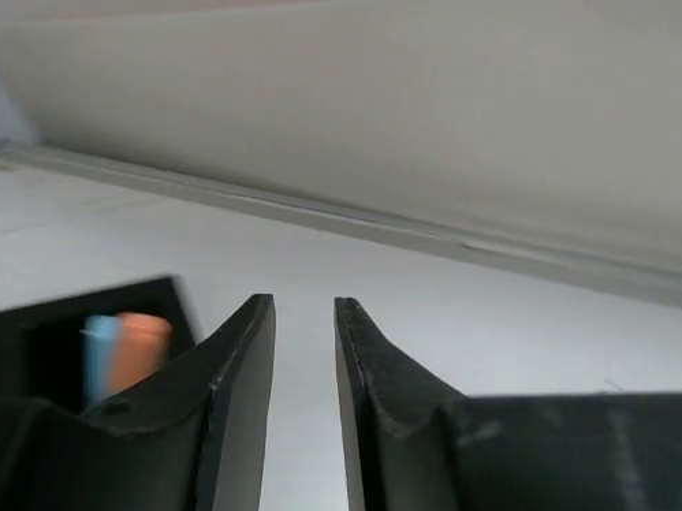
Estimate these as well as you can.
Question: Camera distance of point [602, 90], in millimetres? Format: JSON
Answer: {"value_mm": 376}

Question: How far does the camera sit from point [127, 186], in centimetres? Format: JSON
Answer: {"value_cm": 54.8}

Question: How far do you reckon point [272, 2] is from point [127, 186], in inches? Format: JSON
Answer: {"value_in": 10.0}

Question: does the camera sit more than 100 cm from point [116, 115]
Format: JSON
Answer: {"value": false}

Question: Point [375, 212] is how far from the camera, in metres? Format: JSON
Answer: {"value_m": 0.544}

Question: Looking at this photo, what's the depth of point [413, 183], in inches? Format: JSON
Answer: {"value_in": 19.7}

